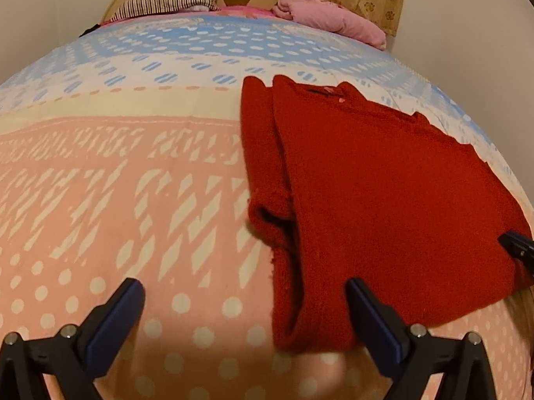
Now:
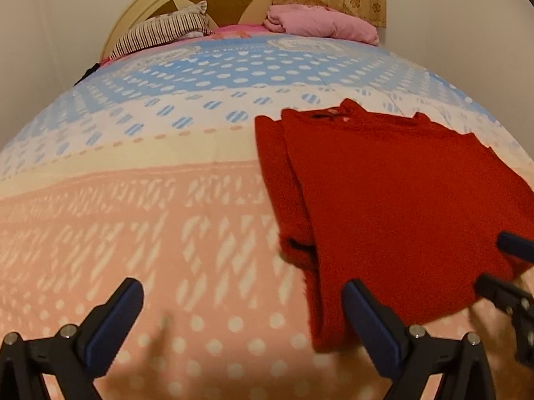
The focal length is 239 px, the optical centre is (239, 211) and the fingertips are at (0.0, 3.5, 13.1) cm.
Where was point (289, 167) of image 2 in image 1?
[274, 131]
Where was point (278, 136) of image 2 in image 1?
[266, 100]
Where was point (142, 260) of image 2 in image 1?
[88, 211]
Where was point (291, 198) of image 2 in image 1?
[271, 164]
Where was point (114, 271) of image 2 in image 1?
[56, 221]
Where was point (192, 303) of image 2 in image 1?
[133, 270]
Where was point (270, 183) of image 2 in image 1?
[248, 145]
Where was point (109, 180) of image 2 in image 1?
[76, 125]
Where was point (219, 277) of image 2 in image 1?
[170, 242]
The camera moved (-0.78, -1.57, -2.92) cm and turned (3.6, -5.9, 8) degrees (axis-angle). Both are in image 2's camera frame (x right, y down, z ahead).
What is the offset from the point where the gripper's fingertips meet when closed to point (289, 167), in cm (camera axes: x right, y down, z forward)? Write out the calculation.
Same point in image 1: (274, 131)
Lens distortion: too large to triangulate
Estimated depth ≈ 19.9 cm
Right of the camera ≈ 4.3 cm
Down from the camera ≈ -3.8 cm
Offset = (right, down, depth) − fingertips = (4.3, -3.8, 19.9) − (0.0, 3.5, 13.1) = (4.3, -7.3, 6.8) cm
Between the fingers? no
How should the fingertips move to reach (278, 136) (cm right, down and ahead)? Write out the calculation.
Same point in image 1: (266, 100)
Lens distortion: too large to triangulate
Estimated depth ≈ 22.8 cm
Right of the camera ≈ 3.8 cm
Down from the camera ≈ -7.5 cm
Offset = (right, down, depth) − fingertips = (3.8, -7.5, 22.8) − (0.0, 3.5, 13.1) = (3.8, -11.0, 9.7) cm
Between the fingers? no
